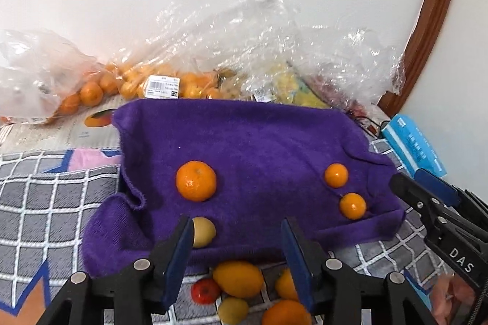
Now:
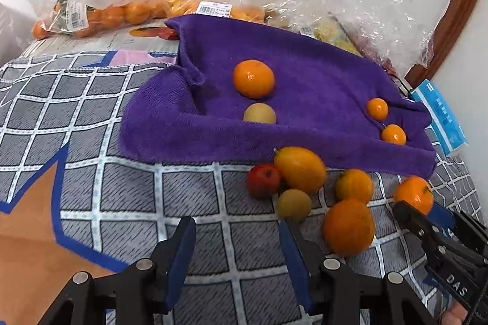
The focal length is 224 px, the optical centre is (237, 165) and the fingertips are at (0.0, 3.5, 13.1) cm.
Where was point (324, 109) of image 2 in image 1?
[275, 195]
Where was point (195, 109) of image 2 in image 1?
[140, 234]
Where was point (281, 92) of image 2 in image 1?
[227, 186]
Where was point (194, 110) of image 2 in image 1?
[138, 238]
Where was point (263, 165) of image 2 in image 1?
[202, 281]
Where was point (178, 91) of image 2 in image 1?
[120, 223]
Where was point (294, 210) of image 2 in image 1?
[231, 317]
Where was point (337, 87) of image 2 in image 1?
[294, 157]
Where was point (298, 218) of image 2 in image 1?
[236, 321]
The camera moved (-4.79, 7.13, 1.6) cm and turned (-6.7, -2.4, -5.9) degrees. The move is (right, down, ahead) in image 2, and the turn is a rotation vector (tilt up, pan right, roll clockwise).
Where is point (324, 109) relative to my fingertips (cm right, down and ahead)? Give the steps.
Match in image 1: (275, 195)
Lens distortion: too large to triangulate
Depth ≈ 23.7 cm
Right of the camera ≈ 10.0 cm
Down from the camera ≈ -6.5 cm
From the fingertips = (right, down, depth) - fingertips = (10.0, -6.5, 23.7) - (0.0, 3.5, 13.1) = (10.0, -10.0, 10.6) cm
Is that point where the fingertips would close? no
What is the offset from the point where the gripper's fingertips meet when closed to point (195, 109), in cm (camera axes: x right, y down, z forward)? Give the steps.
Match in image 1: (140, 234)
Lens distortion: too large to triangulate
Depth ≈ 16.4 cm
Right of the camera ≈ -3.1 cm
Down from the camera ≈ -4.3 cm
From the fingertips = (right, down, depth) - fingertips = (-3.1, -4.3, 16.4) - (0.0, 3.5, 13.1) = (-3.1, -7.8, 3.3) cm
Is that point where the fingertips would close? no
